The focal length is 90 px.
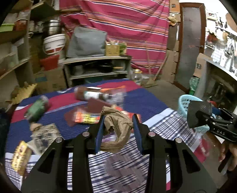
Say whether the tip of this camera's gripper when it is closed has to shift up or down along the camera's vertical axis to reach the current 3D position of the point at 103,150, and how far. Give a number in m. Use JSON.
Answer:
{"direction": "down", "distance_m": 0.036}

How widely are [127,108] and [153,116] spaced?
0.324 feet

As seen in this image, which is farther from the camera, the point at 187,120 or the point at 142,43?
the point at 142,43

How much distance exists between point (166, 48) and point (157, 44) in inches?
11.74

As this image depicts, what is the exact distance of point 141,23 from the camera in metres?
1.117

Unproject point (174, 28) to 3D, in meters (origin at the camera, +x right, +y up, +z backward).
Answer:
(1.135, 1.337, -1.222)

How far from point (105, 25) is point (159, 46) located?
106.7 cm

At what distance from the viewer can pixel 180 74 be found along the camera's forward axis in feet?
4.974

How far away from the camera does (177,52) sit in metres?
1.392

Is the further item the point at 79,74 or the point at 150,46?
the point at 150,46

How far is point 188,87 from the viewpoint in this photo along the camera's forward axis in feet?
4.550

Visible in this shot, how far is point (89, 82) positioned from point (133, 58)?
81.6 cm

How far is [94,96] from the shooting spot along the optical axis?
1.081 ft

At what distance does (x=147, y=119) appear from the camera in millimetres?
285

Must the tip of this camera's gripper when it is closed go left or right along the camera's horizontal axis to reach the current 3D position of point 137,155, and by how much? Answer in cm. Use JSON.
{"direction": "right", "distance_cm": 4.6}

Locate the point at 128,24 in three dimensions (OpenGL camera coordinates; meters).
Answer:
(0.147, 1.044, -1.076)

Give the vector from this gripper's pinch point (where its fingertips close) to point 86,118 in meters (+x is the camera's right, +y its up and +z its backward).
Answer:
(-0.094, -0.034, -0.120)

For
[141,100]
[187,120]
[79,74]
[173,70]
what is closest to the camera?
[187,120]

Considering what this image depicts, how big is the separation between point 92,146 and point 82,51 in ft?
3.464

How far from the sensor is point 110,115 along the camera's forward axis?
4.35 inches

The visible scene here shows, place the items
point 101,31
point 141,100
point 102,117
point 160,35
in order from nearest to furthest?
point 102,117 → point 141,100 → point 101,31 → point 160,35

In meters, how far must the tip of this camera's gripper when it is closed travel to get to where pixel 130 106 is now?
0.214

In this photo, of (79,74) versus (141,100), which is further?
(79,74)

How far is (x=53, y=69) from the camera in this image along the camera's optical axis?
66.9 centimetres

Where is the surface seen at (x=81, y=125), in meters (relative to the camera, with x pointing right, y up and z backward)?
(-0.114, -0.096, -0.257)

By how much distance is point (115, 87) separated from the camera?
0.441 meters

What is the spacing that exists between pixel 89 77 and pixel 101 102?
2.877 feet
